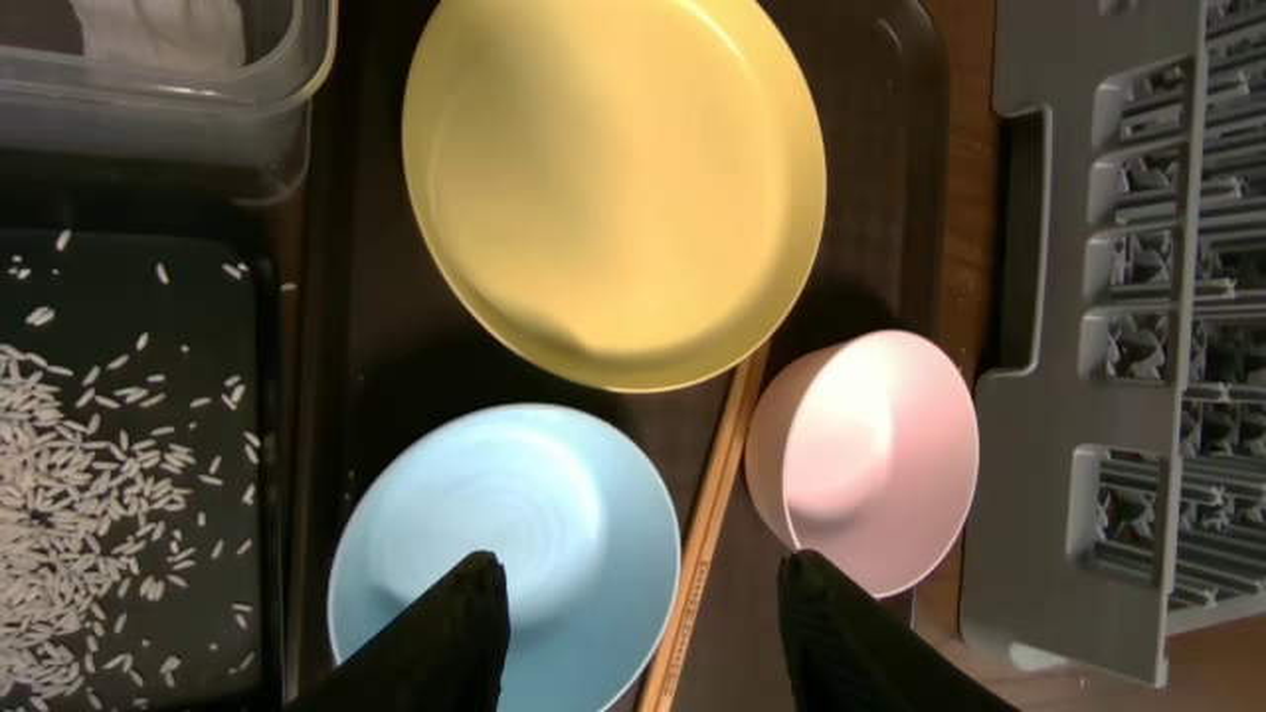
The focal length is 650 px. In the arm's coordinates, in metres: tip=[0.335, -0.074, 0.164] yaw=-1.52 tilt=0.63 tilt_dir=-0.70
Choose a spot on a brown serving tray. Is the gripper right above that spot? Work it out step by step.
Brown serving tray: pixel (402, 364)
Spot straight below the gripper: (444, 442)
Offset right in the picture ~ -0.014 m
Offset up in the picture ~ 0.029 m
Picture right, in the arm's axes = (cos(yaw), sin(yaw)) = (cos(-1.52), sin(-1.52)) = (0.051, -0.999)
Picture up, in the arm's axes = (-sin(yaw), cos(yaw)) = (0.999, 0.051)
Move = offset right * picture right + offset up * picture up = -0.014 * (0.051, -0.999) + 0.029 * (0.999, 0.051) = (0.028, 0.015) m
Goal = tip + move = (0.335, -0.074) + (0.028, 0.015) = (0.363, -0.059) m
Length of the move = sqrt(0.028**2 + 0.015**2) = 0.032 m
Lined up (within 0.02 m)? 0.032 >= 0.02, so no
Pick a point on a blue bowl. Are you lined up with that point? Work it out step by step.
Blue bowl: pixel (529, 485)
Spot straight below the gripper: (444, 442)
Offset right in the picture ~ 0.035 m
Offset up in the picture ~ -0.020 m
Picture right, in the arm's axes = (cos(yaw), sin(yaw)) = (cos(-1.52), sin(-1.52)) = (0.051, -0.999)
Picture up, in the arm's axes = (-sin(yaw), cos(yaw)) = (0.999, 0.051)
Move = offset right * picture right + offset up * picture up = 0.035 * (0.051, -0.999) + (-0.020) * (0.999, 0.051) = (-0.018, -0.036) m
Goal = tip + move = (0.335, -0.074) + (-0.018, -0.036) = (0.317, -0.110) m
Length of the move = sqrt((-0.018)**2 + (-0.036)**2) = 0.040 m
Lined up (within 0.02 m)? 0.040 >= 0.02, so no
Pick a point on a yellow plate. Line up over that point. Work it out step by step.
Yellow plate: pixel (618, 161)
Spot straight below the gripper: (444, 442)
Offset right in the picture ~ 0.073 m
Offset up in the picture ~ 0.115 m
Picture right, in the arm's axes = (cos(yaw), sin(yaw)) = (cos(-1.52), sin(-1.52)) = (0.051, -0.999)
Picture up, in the arm's axes = (-sin(yaw), cos(yaw)) = (0.999, 0.051)
Move = offset right * picture right + offset up * picture up = 0.073 * (0.051, -0.999) + 0.115 * (0.999, 0.051) = (0.119, -0.067) m
Goal = tip + move = (0.335, -0.074) + (0.119, -0.067) = (0.454, -0.141) m
Length of the move = sqrt(0.119**2 + (-0.067)**2) = 0.137 m
Lined up to begin with (within 0.02 m)? 0.137 >= 0.02, so no
